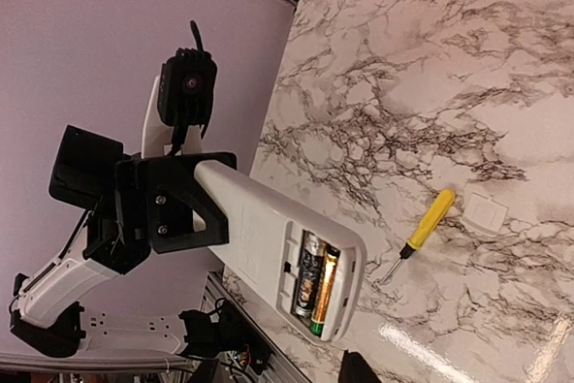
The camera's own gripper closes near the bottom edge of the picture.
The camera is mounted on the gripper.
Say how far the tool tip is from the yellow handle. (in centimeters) 32.0 centimetres.
